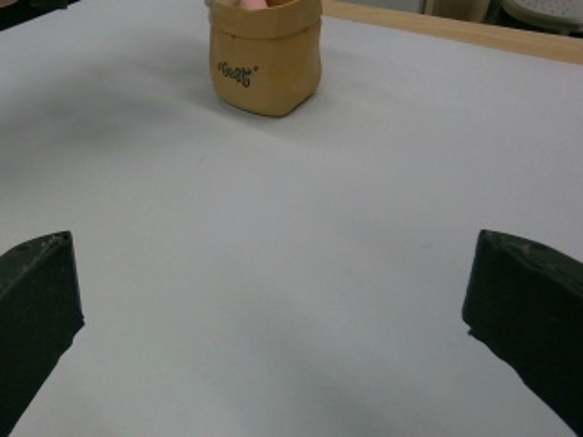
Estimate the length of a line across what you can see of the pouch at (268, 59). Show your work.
Physical size ≈ 7.8 cm
Edge pixels: (210, 59), (319, 59)
Size in pixels = 319 - 210 = 109 px
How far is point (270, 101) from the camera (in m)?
0.280
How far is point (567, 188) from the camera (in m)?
0.206
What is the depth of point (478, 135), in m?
0.246
